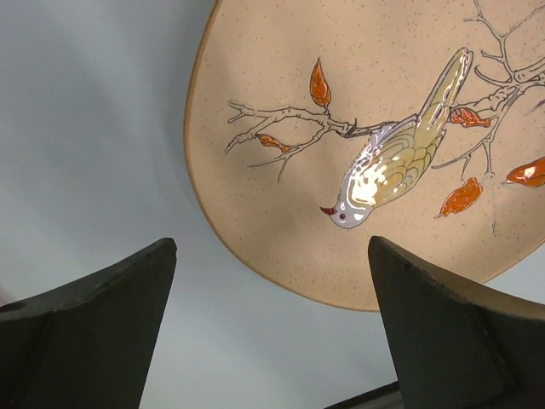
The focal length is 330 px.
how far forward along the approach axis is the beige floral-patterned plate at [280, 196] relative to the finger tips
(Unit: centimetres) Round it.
Close to 3 centimetres.
